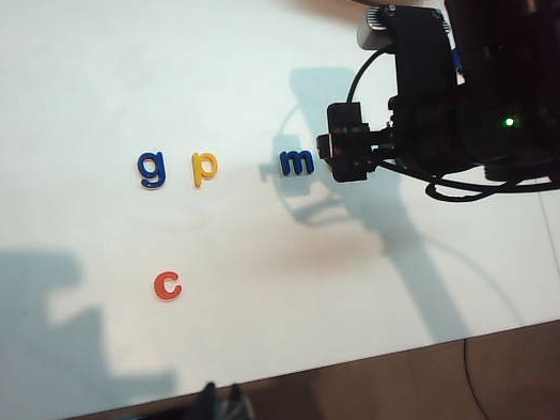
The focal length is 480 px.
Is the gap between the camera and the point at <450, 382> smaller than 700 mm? no
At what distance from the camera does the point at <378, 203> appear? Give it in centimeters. approximately 51.8 cm
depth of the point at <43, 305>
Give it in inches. approximately 15.1 in
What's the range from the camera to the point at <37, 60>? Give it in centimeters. approximately 42.5 cm
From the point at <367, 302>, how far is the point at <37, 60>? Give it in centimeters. approximately 38.0 cm
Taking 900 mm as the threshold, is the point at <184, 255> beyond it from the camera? no
